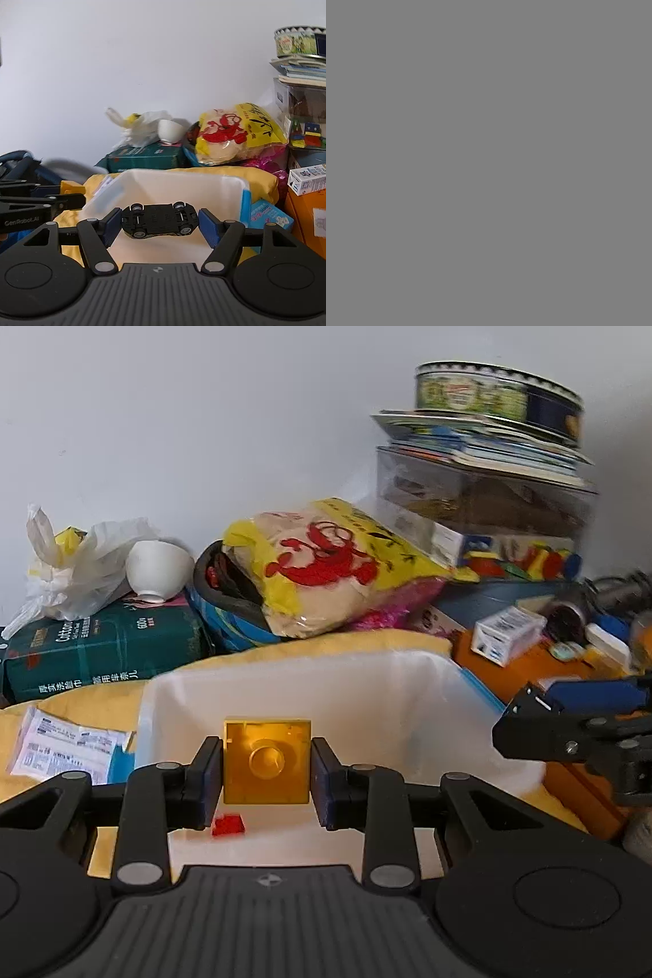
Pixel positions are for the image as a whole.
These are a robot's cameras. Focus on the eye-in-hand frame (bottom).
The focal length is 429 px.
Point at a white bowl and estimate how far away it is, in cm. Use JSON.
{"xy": [157, 567], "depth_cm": 56.0}
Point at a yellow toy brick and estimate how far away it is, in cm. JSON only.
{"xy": [267, 759], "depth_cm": 13.7}
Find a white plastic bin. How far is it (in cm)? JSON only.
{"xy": [321, 679], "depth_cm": 37.7}
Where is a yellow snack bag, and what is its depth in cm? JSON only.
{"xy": [334, 564], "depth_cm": 48.9}
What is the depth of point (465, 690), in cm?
33.5
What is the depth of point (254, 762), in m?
0.136
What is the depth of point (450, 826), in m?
0.081
